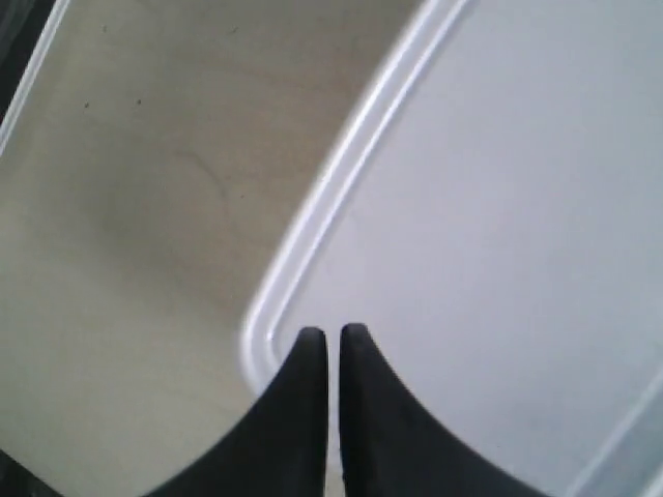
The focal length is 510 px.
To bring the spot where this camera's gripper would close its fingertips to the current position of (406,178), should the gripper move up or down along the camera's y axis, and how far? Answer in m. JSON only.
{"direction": "up", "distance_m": 0.055}

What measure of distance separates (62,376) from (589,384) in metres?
0.26

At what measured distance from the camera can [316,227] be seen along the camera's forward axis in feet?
0.79

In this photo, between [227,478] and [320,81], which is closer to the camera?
[227,478]

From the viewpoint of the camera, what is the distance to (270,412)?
0.08 m

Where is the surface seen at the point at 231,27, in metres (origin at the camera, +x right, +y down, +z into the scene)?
(-0.050, -0.102, 0.262)

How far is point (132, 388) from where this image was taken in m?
0.27

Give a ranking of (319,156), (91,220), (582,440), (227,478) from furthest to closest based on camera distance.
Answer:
(91,220) → (319,156) → (582,440) → (227,478)

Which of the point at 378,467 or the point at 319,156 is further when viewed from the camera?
the point at 319,156

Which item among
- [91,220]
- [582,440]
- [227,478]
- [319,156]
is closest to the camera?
[227,478]

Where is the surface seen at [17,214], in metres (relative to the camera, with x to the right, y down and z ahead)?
(-0.181, -0.007, 0.298)

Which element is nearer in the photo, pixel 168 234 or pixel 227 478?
pixel 227 478

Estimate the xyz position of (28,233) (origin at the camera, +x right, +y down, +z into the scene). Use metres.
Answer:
(-0.172, 0.004, 0.295)

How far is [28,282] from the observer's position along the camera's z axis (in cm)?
29.2

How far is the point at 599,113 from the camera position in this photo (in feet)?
0.68

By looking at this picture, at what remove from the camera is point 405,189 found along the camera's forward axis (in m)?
0.23

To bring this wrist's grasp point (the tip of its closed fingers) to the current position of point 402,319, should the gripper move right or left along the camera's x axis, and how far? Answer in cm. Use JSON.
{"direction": "right", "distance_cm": 3.0}

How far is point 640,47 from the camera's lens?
20.3 centimetres

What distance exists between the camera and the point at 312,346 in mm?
103

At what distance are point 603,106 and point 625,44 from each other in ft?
0.09

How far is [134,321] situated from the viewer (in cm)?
26.9

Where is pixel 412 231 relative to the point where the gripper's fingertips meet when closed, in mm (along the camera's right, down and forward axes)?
(35, -31, 106)

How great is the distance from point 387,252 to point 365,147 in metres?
0.05

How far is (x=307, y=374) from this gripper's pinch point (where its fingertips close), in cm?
3.0

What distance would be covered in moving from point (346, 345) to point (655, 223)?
0.15m

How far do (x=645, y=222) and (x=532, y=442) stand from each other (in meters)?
0.10

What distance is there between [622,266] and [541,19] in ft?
0.35
